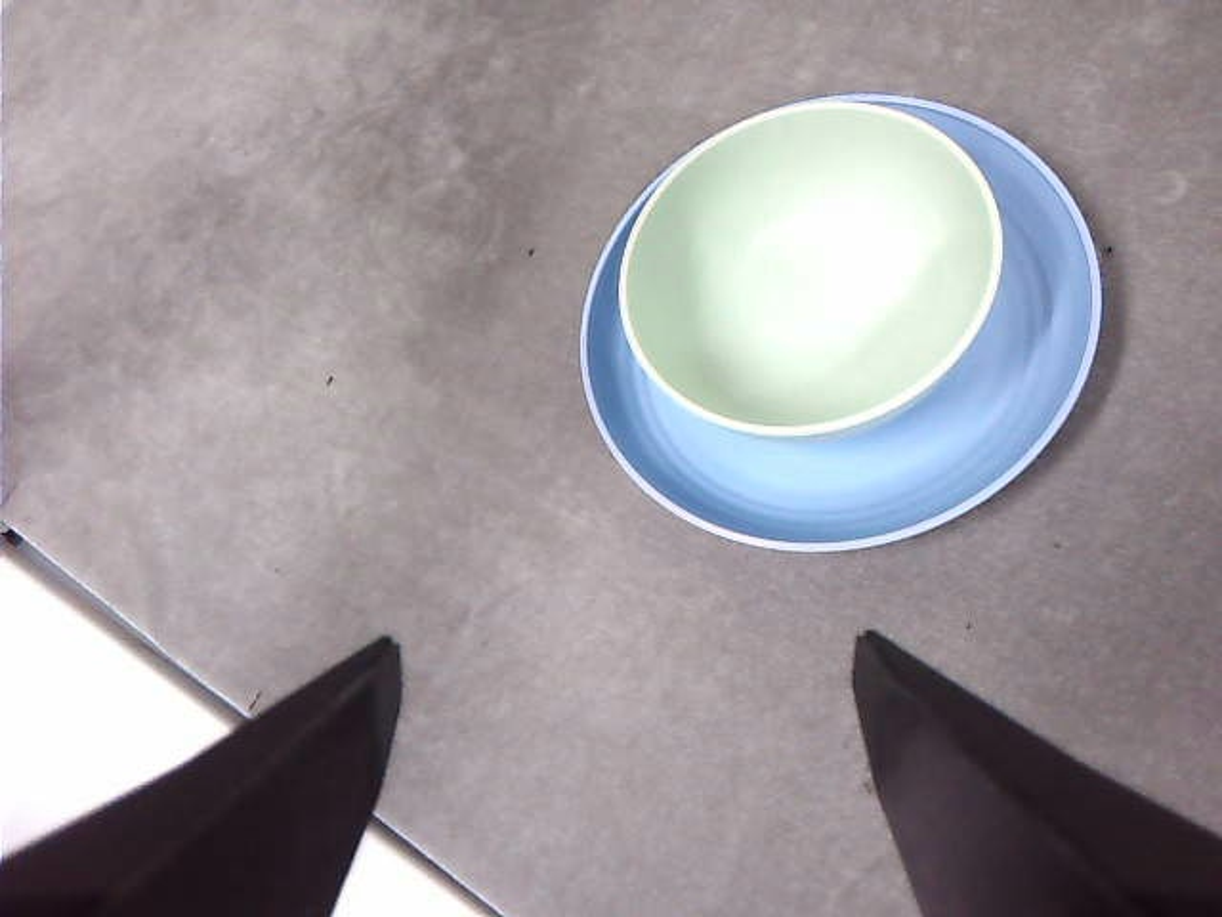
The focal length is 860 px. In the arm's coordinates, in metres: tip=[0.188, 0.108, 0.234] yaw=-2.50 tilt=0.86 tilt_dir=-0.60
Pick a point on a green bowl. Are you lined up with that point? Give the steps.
Green bowl: at (812, 268)
Where the gripper would land, going straight down: (837, 777)
Gap right in the picture ≈ 0.011 m (measured parallel to the ground, though from here the point appears left of the landing spot)
Gap up in the picture ≈ 0.207 m
Picture right, in the arm's axes = (cos(yaw), sin(yaw)) = (cos(-2.50), sin(-2.50)) = (-0.801, -0.598)
Picture up, in the arm's axes = (-sin(yaw), cos(yaw)) = (0.598, -0.801)
Move = gap right * picture right + gap up * picture up = 0.011 * (-0.801, -0.598) + 0.207 * (0.598, -0.801) = (0.115, -0.172) m
Goal = tip + move = (0.188, 0.108) + (0.115, -0.172) = (0.303, -0.064) m
Length of the move = sqrt(0.115^2 + (-0.172)^2) = 0.207 m
Lined up (within 0.02 m)? 0.207 >= 0.02, so no
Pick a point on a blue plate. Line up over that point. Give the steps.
Blue plate: at (884, 482)
Where the gripper would land, going straight down: (837, 777)
Gap right in the picture ≈ 0.029 m
Gap up in the picture ≈ 0.104 m
Picture right, in the arm's axes = (cos(yaw), sin(yaw)) = (cos(-2.50), sin(-2.50)) = (-0.801, -0.598)
Picture up, in the arm's axes = (-sin(yaw), cos(yaw)) = (0.598, -0.801)
Move = gap right * picture right + gap up * picture up = 0.029 * (-0.801, -0.598) + 0.104 * (0.598, -0.801) = (0.039, -0.101) m
Goal = tip + move = (0.188, 0.108) + (0.039, -0.101) = (0.227, 0.007) m
Length of the move = sqrt(0.039^2 + (-0.101)^2) = 0.108 m
Lined up to begin with (within 0.02 m)? 0.108 >= 0.02, so no
